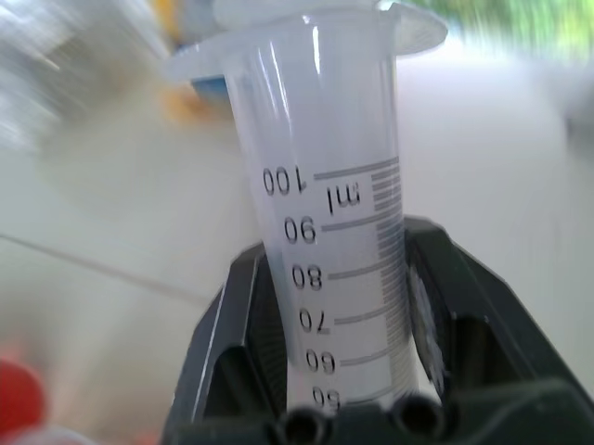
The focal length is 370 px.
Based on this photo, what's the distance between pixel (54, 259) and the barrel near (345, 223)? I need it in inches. 10.7
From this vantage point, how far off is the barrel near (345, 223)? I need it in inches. 2.8
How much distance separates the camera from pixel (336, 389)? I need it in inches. 3.2
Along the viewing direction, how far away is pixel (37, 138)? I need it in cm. 33.2
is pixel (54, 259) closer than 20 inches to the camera yes
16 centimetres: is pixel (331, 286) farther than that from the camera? no
